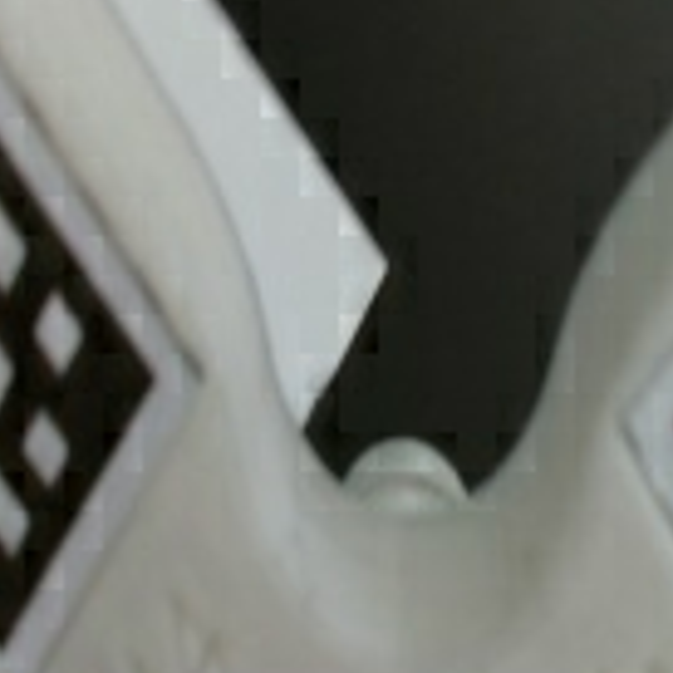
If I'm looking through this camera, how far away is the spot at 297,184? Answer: About 20.6 centimeters.
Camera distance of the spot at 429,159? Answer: Its depth is about 20.3 centimeters.
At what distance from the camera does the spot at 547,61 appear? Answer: The spot at 547,61 sits about 20.1 centimeters away.
